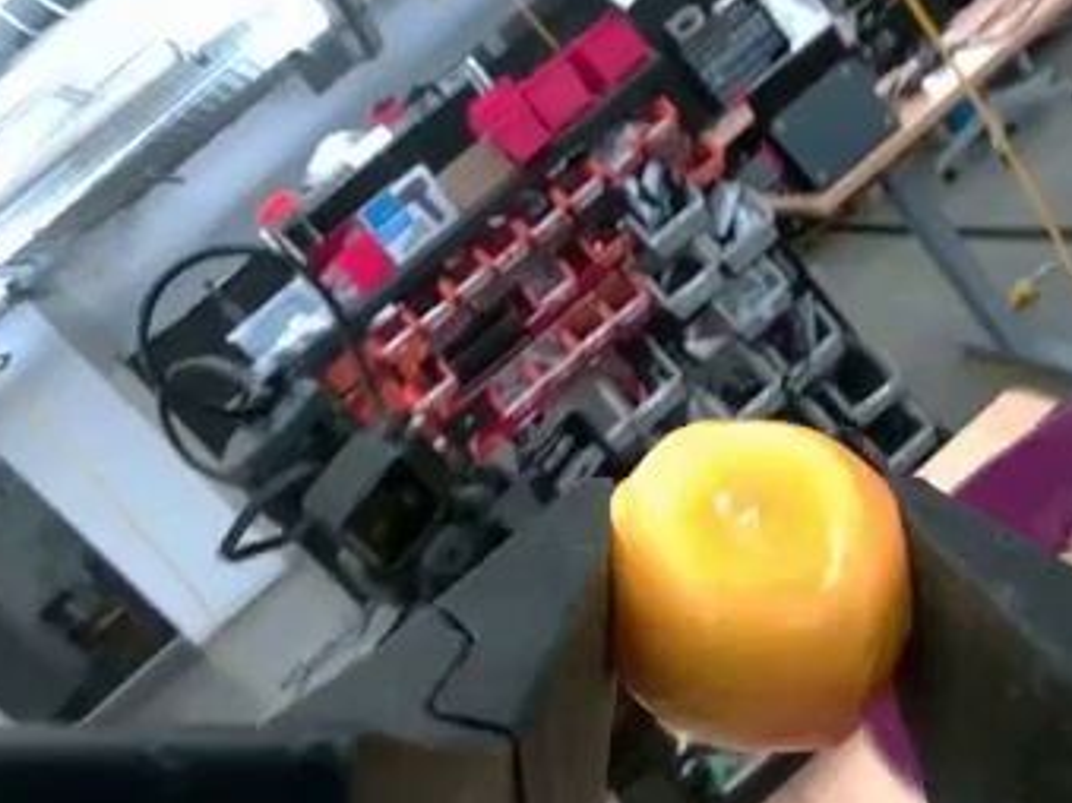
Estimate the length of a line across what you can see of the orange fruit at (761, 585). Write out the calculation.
Physical size ≈ 2.9 cm
Endpoints: (757, 420), (765, 749)
Apparent size = √((765 - 757)² + (749 - 420)²) = 329 px
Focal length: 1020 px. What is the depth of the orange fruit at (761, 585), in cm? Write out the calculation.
Depth = focal length · physical size / apparent size = 1020 · 2.9 / 329 = 9.0 cm
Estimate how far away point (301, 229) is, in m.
4.338
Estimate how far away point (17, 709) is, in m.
5.041
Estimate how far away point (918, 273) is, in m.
3.812
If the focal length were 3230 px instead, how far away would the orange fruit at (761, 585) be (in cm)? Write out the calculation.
Depth = focal length · physical size / apparent size = 3230 · 2.9 / 329 = 28.5 cm
